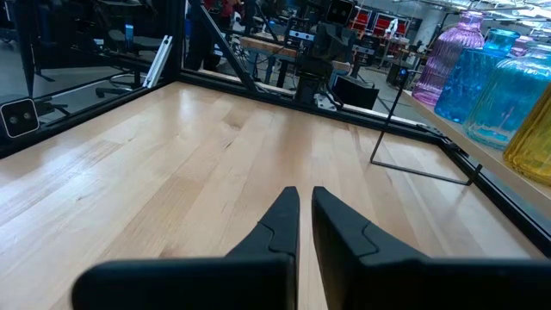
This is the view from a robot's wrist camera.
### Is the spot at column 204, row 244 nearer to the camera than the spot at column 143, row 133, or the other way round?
spot at column 204, row 244

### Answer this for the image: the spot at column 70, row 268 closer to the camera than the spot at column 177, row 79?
Yes

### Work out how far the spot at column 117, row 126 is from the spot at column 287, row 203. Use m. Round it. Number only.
0.46

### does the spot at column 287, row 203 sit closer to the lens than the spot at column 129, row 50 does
Yes

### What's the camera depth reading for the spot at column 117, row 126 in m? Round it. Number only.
0.46

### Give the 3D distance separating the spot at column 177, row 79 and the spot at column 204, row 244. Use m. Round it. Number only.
0.58

